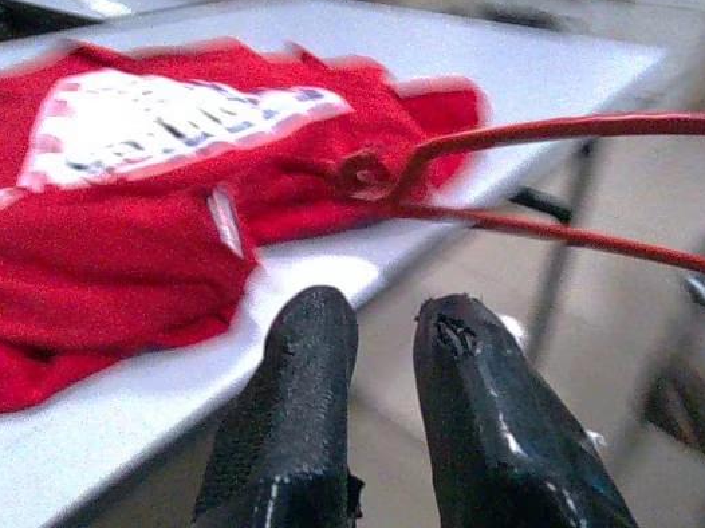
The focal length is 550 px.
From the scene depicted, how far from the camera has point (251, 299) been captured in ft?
0.934

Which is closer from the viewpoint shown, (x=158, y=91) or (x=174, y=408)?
(x=174, y=408)

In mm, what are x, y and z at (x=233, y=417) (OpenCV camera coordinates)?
(-15, 19, 68)

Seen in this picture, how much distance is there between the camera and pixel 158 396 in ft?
0.759

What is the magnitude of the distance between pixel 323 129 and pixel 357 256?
0.118 metres

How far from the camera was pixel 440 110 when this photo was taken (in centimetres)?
50.3

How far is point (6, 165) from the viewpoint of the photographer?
0.353 meters

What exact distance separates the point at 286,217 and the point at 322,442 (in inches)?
10.72

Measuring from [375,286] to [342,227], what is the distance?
51 millimetres

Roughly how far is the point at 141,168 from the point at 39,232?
0.096 meters

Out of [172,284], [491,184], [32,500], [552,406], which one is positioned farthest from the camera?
[491,184]

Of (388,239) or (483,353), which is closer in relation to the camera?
(483,353)

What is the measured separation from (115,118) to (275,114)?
118 mm

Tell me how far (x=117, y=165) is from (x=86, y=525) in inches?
9.03

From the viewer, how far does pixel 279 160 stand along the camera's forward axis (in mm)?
346

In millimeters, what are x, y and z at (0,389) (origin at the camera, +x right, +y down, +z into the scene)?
(-146, 52, 222)

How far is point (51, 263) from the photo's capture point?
0.253 meters

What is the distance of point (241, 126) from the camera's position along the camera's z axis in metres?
0.393

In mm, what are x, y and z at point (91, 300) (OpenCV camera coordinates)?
(-118, 17, 243)

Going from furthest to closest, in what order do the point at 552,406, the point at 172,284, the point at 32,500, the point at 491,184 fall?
the point at 491,184, the point at 172,284, the point at 32,500, the point at 552,406

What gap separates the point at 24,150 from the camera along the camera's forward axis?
0.370 m

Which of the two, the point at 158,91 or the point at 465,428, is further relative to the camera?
the point at 158,91

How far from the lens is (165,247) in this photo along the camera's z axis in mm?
248
